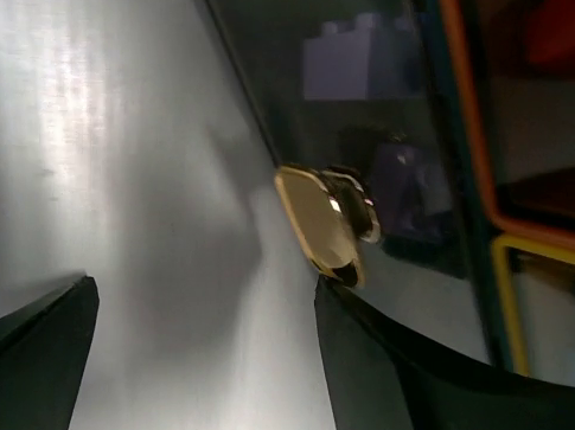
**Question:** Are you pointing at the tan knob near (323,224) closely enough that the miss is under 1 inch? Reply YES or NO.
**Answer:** NO.

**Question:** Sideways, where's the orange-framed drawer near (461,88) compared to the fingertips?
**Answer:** 5.0 centimeters to the right, roughly.

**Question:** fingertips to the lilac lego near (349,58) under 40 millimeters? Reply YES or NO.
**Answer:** NO.

